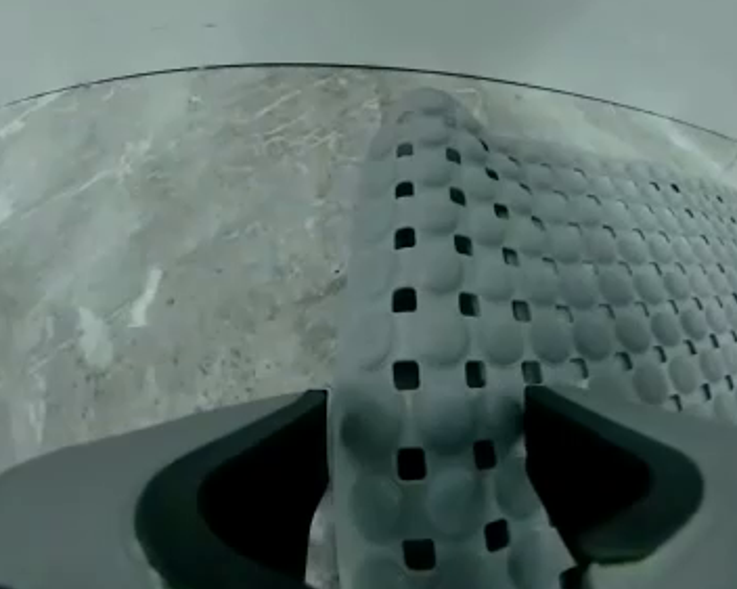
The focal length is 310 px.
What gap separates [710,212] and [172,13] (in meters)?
0.50

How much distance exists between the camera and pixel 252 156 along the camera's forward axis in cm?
18.0

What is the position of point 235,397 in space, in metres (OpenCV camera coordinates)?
(-0.053, 0.041, 0.125)

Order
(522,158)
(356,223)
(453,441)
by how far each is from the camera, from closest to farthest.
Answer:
1. (453,441)
2. (356,223)
3. (522,158)

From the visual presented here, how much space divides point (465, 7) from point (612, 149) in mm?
184

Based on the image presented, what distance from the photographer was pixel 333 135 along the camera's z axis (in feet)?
0.63

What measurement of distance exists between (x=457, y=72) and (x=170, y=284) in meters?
0.28

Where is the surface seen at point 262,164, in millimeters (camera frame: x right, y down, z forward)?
(-65, -74, 177)

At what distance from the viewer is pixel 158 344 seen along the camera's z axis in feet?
0.43

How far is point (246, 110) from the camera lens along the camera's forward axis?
0.20 metres

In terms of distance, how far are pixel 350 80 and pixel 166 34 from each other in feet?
0.53

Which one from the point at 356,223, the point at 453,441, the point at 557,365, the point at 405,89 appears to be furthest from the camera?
the point at 405,89

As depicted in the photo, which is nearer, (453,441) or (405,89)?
(453,441)

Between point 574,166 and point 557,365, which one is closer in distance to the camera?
point 557,365

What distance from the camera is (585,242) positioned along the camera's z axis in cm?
15.6

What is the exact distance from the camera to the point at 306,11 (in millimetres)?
188

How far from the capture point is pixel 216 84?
0.21 metres

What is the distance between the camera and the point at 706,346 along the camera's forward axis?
5.09 inches

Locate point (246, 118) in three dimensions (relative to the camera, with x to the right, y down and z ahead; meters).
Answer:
(-0.089, -0.116, 0.195)

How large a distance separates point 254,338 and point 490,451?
0.10m

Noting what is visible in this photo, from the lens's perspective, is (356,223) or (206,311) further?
(356,223)

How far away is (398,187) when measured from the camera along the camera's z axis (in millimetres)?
154

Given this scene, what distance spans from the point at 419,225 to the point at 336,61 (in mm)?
195
